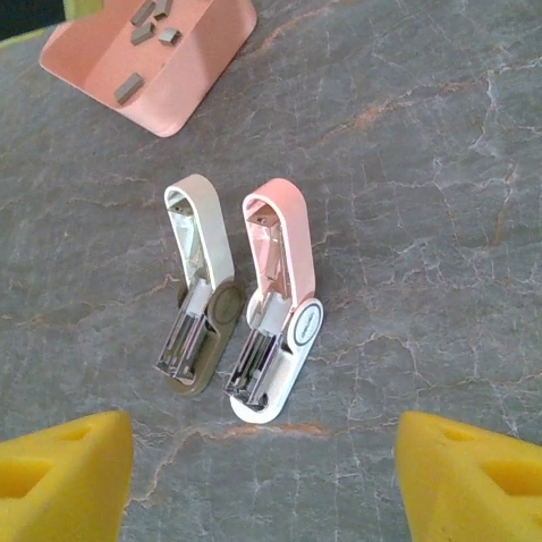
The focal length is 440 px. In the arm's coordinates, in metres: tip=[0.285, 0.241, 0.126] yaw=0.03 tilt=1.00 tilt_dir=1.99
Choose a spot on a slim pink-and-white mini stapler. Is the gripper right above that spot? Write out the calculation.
Slim pink-and-white mini stapler: pixel (284, 307)
Where the gripper would land: (401, 451)
Error right in the image ≈ -0.040 m
Error up in the image ≈ 0.062 m
Image right, in the arm's axes = (cos(yaw), sin(yaw)) = (cos(0.03), sin(0.03)) = (1.000, 0.030)
Image up, in the arm's axes = (-sin(yaw), cos(yaw)) = (-0.030, 1.000)
Move = error right * image right + error up * image up = -0.040 * (1.000, 0.030) + 0.062 * (-0.030, 1.000) = (-0.042, 0.061) m
Goal = tip + move = (0.285, 0.241) + (-0.042, 0.061) = (0.243, 0.302) m
Length of the move = sqrt((-0.042)^2 + 0.061^2) = 0.074 m
Lined up (within 0.02 m)? 0.074 >= 0.02, so no
